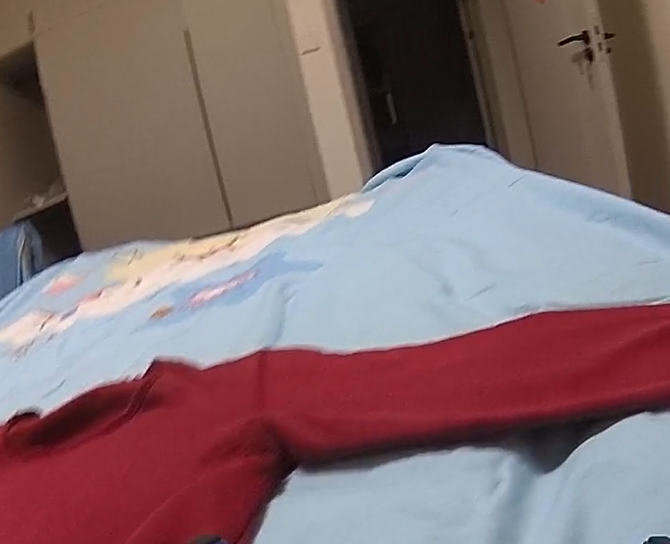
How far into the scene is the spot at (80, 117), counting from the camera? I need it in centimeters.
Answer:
299.6 cm
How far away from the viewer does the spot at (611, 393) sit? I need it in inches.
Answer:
11.0 in
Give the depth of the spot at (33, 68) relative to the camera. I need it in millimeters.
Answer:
3264 mm
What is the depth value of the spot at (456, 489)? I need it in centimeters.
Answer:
25.4 cm
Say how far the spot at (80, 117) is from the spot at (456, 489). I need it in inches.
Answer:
125.8 in
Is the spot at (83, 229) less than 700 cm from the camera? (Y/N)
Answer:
Y
